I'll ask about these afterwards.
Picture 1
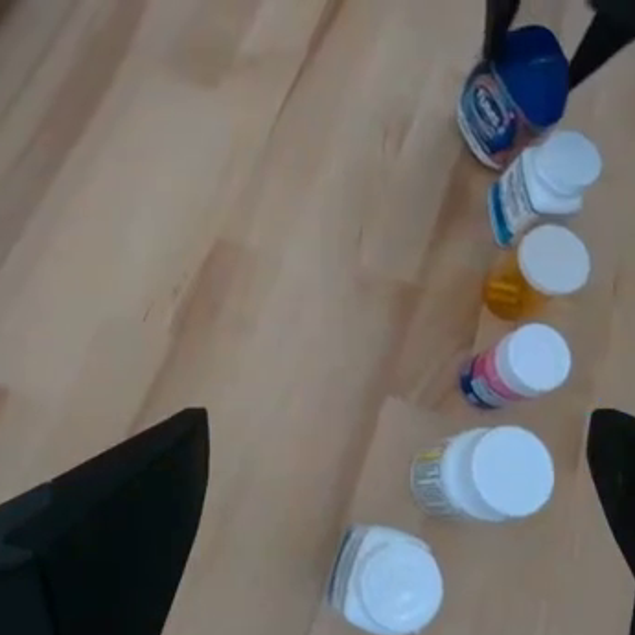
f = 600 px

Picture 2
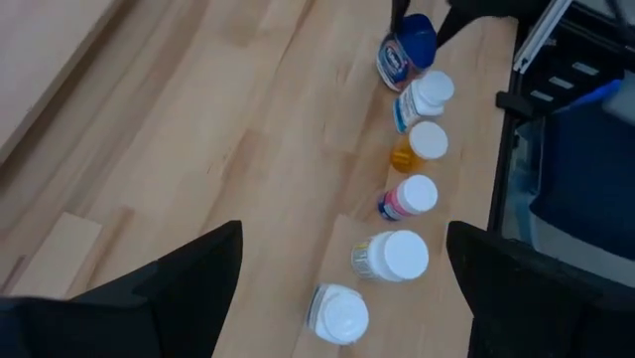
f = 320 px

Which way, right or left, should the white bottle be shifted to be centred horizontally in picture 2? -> left
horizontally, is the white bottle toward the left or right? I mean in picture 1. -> right
